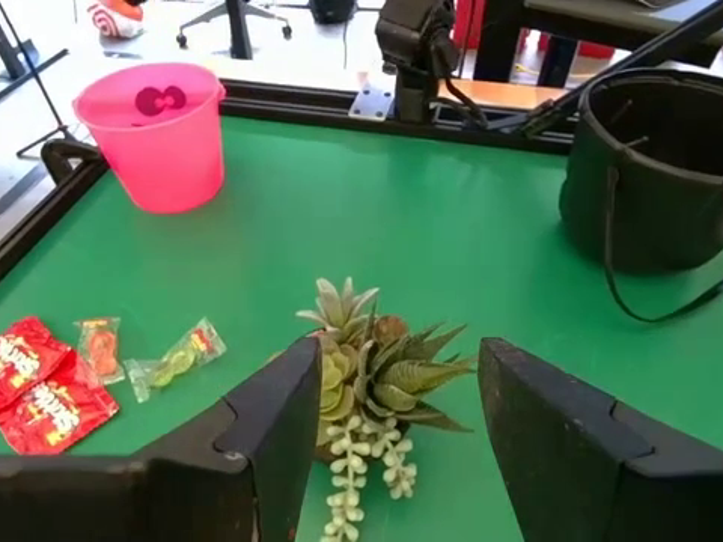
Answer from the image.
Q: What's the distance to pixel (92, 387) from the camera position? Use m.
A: 0.383 metres
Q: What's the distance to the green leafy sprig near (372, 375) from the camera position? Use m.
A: 0.303 metres
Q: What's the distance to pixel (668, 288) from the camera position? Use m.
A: 0.468 metres
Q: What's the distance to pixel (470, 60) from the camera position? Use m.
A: 0.948 metres
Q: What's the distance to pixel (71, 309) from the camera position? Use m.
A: 0.444 metres
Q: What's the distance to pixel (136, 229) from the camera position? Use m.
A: 0.519 metres
